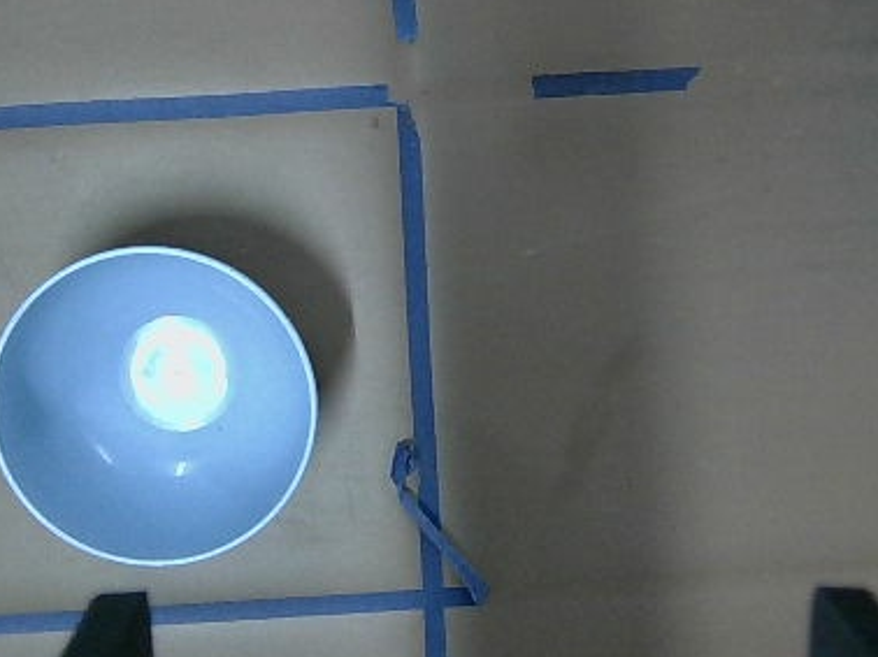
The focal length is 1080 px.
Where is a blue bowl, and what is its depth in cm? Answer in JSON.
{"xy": [152, 379], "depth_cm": 48.7}
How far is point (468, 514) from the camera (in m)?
0.501
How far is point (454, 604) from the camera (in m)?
0.507
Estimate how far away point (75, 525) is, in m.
0.448
